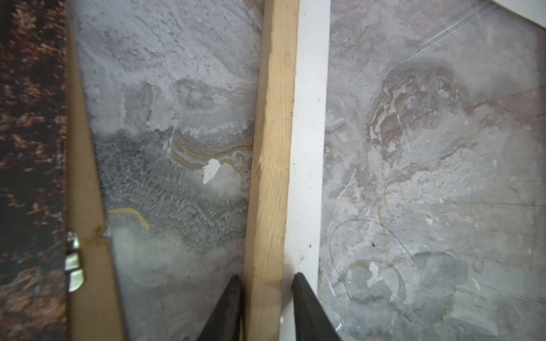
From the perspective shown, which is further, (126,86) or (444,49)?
(444,49)

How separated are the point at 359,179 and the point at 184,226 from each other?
0.107 m

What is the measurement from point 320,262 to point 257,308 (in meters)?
0.049

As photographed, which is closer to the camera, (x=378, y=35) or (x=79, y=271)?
(x=79, y=271)

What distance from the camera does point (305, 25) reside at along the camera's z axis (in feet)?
0.389

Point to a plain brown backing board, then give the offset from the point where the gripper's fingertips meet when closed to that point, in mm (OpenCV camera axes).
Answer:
(82, 177), offset (-78, -51, -13)

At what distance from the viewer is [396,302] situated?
0.127 m

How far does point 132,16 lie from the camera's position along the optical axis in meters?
0.092

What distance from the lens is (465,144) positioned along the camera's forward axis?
0.157m

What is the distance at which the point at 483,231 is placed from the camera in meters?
0.157

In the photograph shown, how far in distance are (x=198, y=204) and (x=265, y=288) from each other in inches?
1.89

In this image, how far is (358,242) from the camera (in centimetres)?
12.1

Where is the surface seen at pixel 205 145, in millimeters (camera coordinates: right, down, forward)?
(-32, -14, 98)

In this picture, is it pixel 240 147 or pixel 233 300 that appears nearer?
pixel 233 300

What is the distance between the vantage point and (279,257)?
8.5 centimetres

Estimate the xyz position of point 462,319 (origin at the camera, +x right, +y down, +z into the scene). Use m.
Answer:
(0.148, 0.101, 0.144)

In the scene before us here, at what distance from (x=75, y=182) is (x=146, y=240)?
0.120 feet

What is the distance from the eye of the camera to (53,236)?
76 mm
